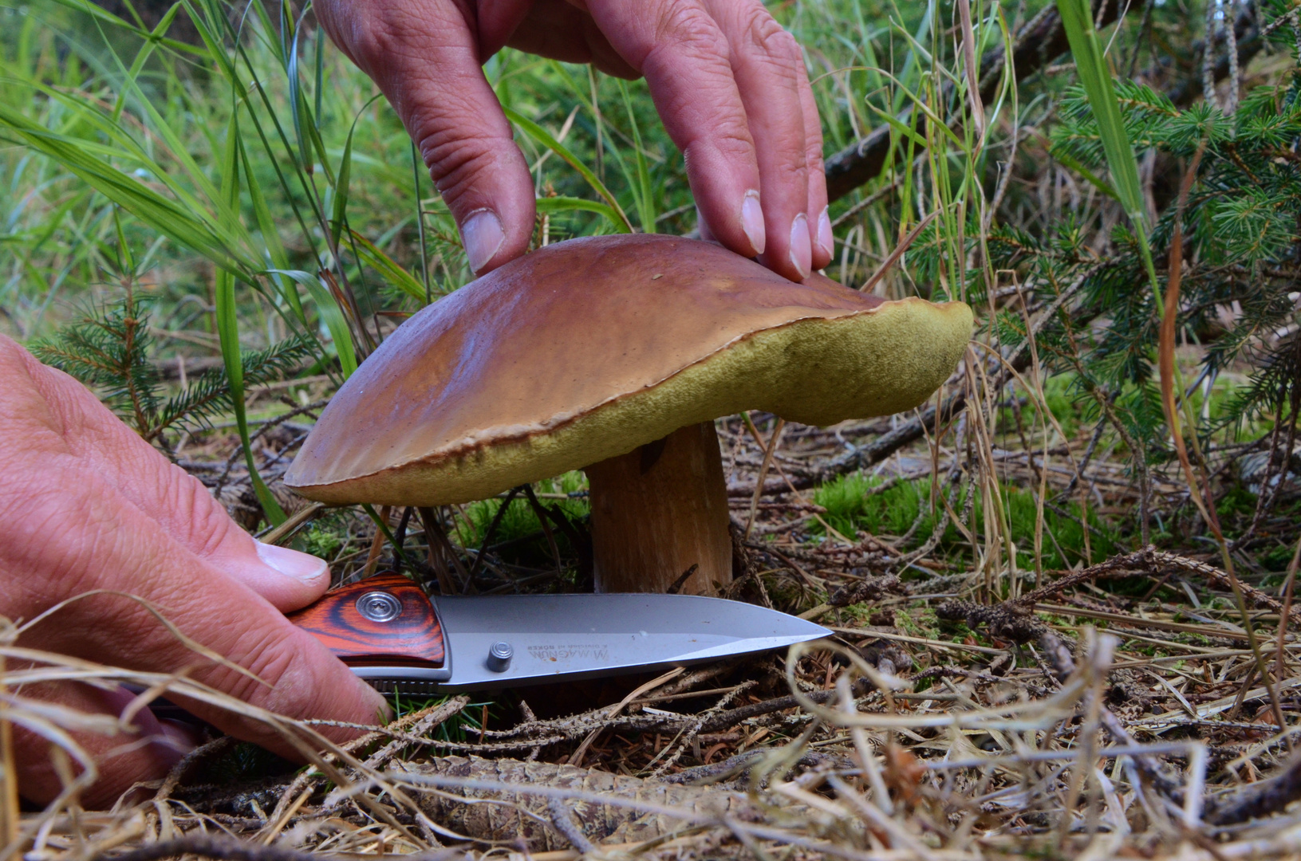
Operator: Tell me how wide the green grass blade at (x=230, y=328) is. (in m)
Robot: 0.005 metres.
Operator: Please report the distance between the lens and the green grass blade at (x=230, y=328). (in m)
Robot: 0.267 metres.
